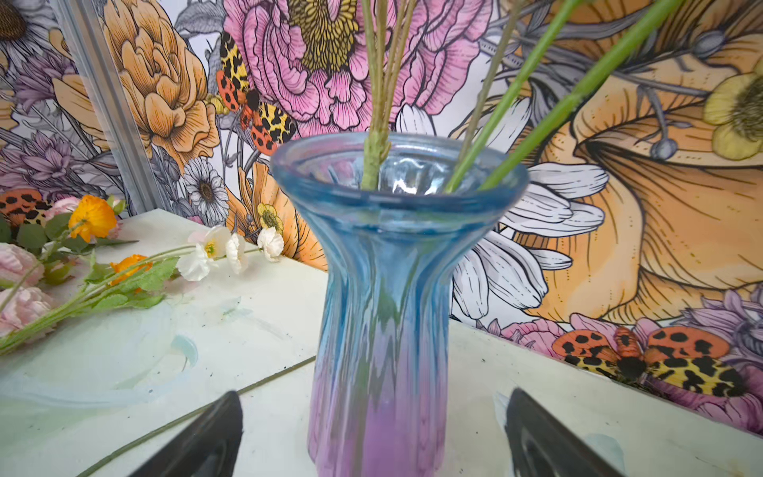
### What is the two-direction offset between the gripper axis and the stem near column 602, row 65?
17.9 cm right / 11.6 cm up.

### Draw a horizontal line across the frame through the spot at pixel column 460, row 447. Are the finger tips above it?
Yes.

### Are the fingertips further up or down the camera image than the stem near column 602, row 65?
Down.

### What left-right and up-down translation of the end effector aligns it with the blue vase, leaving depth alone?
0.8 cm right / 5.6 cm up.

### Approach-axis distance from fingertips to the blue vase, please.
Around 1.2 cm.

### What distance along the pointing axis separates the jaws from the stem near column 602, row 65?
Around 18.2 cm.

